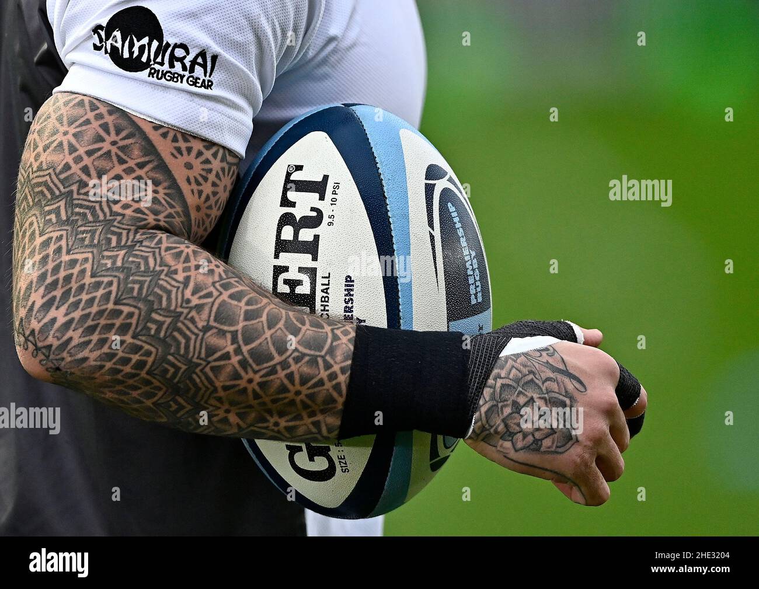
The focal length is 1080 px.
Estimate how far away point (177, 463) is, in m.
0.880
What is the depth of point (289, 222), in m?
0.747
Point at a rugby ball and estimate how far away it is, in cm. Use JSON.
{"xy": [357, 268], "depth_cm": 74.8}
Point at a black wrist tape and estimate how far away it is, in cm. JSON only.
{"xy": [407, 383], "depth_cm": 67.7}
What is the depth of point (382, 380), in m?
0.677
